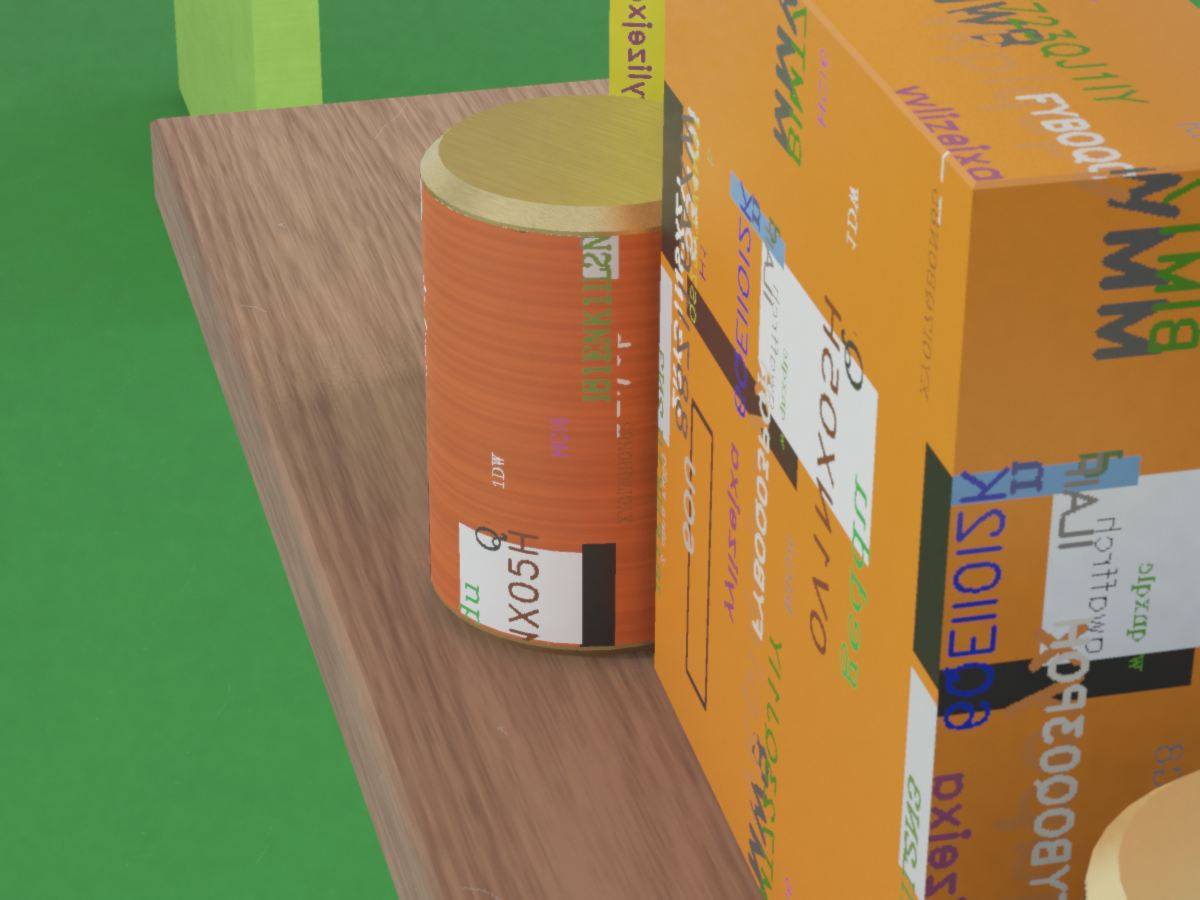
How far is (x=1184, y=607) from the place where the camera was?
0.46m

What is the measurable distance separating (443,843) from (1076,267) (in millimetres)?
224

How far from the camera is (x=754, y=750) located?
577mm

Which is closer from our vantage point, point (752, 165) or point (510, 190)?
point (752, 165)

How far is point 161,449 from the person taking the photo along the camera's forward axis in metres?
2.46

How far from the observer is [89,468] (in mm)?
2425

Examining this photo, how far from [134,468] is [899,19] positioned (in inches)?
78.46

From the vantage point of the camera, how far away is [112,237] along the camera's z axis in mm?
2850

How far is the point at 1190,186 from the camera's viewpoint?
0.43 meters

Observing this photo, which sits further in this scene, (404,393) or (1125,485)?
(404,393)

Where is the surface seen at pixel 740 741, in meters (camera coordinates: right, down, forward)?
(0.028, 0.058, 0.587)

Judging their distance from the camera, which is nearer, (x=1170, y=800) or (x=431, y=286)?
(x=1170, y=800)

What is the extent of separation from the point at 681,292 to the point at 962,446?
0.17m

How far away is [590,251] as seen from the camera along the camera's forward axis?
0.61m

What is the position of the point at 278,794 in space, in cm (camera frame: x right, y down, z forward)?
(-22.0, 23.6, 200.5)

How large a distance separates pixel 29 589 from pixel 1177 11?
1850 mm

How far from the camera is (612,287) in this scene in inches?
24.29

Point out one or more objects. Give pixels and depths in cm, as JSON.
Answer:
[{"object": "can", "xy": [545, 370], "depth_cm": 62.7}]
